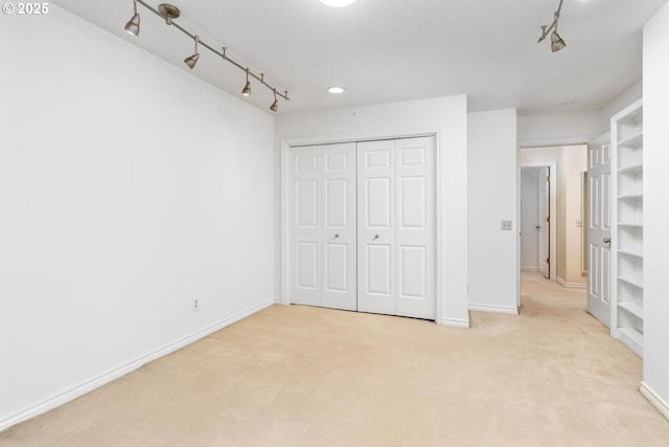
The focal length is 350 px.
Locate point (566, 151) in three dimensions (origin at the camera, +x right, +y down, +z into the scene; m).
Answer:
(3.82, -1.19, 5.77)

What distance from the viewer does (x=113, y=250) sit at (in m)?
2.47

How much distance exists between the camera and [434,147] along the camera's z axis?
12.6 ft

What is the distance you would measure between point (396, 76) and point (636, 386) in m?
2.97

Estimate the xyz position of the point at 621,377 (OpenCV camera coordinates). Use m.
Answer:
(2.06, 1.10, 2.51)

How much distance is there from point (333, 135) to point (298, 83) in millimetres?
944

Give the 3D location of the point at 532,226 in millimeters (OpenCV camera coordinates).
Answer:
(4170, 66, 7348)

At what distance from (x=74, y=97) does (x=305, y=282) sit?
3023 mm

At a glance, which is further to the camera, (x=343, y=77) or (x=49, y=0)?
(x=343, y=77)

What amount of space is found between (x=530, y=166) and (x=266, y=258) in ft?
17.2

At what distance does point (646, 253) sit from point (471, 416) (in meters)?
1.56

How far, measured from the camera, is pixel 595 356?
113 inches

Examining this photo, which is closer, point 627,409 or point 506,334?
point 627,409

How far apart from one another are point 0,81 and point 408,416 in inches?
114

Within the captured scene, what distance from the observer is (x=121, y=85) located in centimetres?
252

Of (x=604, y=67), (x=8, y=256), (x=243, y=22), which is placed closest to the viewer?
(x=8, y=256)

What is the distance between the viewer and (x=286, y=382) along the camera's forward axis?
8.00 feet

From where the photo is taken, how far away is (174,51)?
2.70 m

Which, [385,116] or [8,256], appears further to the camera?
[385,116]

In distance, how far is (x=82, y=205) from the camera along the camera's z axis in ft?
7.44

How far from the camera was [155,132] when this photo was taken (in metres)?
2.80

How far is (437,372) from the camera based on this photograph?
2.61 m

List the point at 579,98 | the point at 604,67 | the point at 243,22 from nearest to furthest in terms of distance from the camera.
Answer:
the point at 243,22 → the point at 604,67 → the point at 579,98
